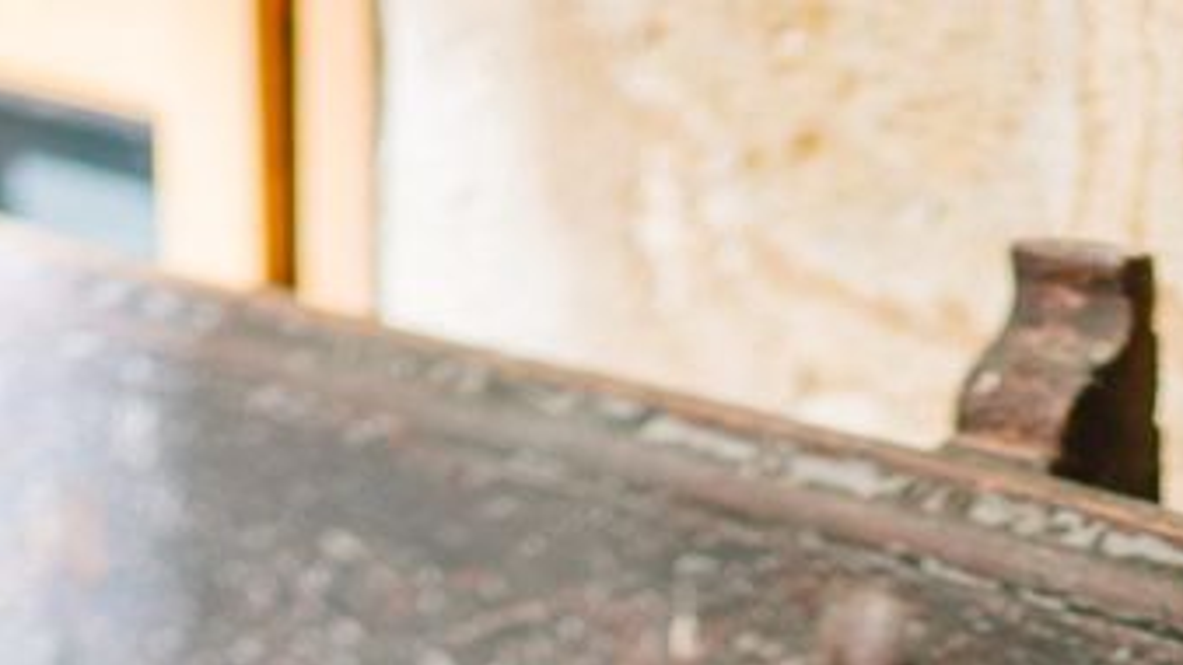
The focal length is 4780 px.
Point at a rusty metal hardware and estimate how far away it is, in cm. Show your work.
Position in the image: (1072, 369)
Edges: (1065, 477), (1076, 243)
Size in pixels = √((1076 - 1065)² + (477 - 243)²) = 234 px
Physical size ≈ 6.5 cm
Depth = focal length · physical size / size in pixels = 4780 · 6.5 / 234 = 132.8 cm
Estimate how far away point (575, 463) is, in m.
1.407
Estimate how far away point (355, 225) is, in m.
1.586
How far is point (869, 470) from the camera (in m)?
1.345
